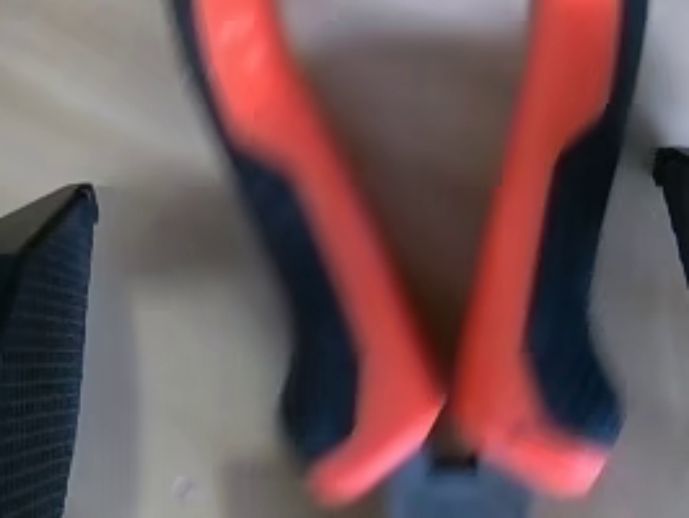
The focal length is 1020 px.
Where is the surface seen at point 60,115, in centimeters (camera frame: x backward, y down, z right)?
(-15.2, -2.2, -4.3)

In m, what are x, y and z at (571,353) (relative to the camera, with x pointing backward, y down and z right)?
(-0.129, 0.011, 0.028)

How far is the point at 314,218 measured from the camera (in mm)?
130

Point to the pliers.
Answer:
[550,120]

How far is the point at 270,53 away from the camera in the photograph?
0.131 m

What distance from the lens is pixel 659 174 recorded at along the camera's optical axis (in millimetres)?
143

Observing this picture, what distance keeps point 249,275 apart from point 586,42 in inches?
2.34

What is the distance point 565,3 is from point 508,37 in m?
0.017

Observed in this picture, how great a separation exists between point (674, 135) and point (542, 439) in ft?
0.164

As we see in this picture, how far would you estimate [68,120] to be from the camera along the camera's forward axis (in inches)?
5.98

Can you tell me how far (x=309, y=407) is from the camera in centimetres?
13.1

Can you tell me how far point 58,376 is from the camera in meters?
0.114

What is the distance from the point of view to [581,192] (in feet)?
0.423

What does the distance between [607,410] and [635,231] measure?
3.1 centimetres

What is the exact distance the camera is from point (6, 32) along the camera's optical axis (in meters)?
0.151
